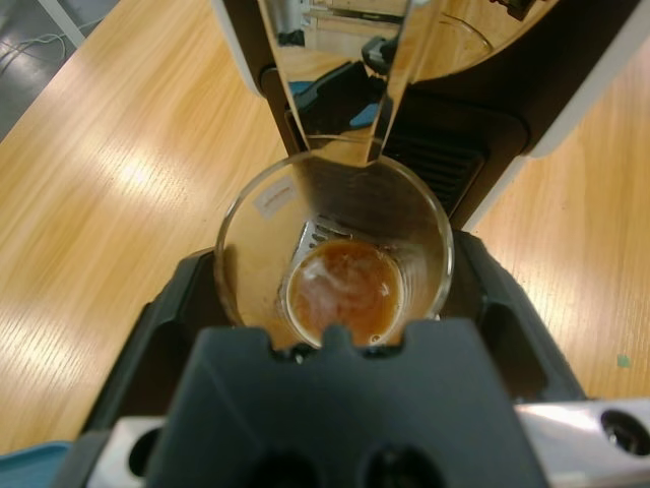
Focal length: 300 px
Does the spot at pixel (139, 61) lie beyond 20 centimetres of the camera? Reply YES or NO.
YES
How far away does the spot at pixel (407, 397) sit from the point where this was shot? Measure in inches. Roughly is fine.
About 2 inches
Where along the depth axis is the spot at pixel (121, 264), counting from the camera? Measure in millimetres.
About 218 millimetres
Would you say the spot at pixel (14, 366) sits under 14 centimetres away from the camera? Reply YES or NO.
NO
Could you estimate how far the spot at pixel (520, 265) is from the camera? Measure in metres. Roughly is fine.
About 0.19 metres
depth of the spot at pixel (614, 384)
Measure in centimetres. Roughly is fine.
About 17 centimetres
